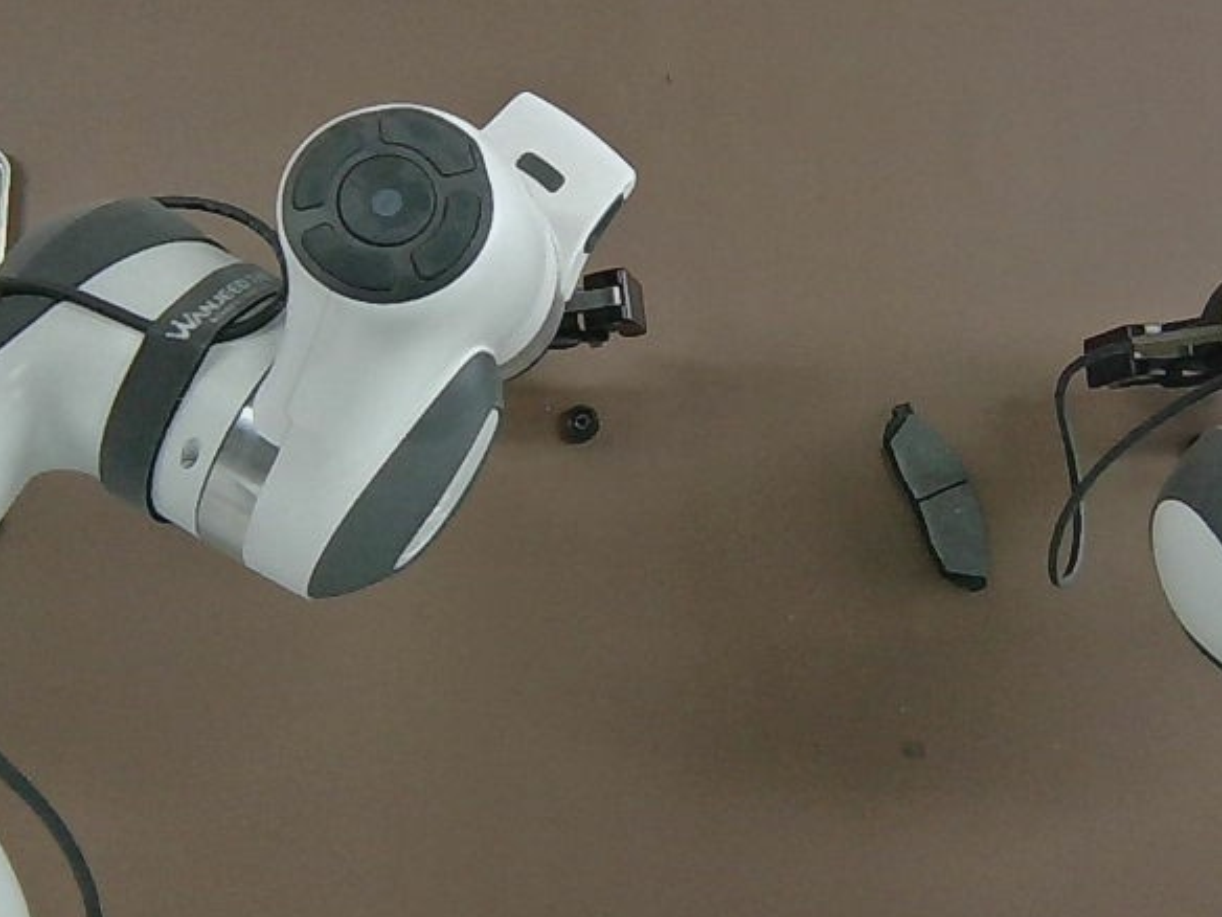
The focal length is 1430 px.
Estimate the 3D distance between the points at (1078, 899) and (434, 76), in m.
0.63
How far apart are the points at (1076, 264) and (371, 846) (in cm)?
55.2
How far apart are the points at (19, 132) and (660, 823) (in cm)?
57.7
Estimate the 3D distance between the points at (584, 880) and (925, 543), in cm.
28.3
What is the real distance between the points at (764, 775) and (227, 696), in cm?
32.2
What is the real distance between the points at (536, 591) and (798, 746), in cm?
18.0
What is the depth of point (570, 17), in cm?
90.3
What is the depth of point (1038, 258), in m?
0.89
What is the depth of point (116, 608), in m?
0.85
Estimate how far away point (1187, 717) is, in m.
0.85
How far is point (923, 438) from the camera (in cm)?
86.1
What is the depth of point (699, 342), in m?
0.89
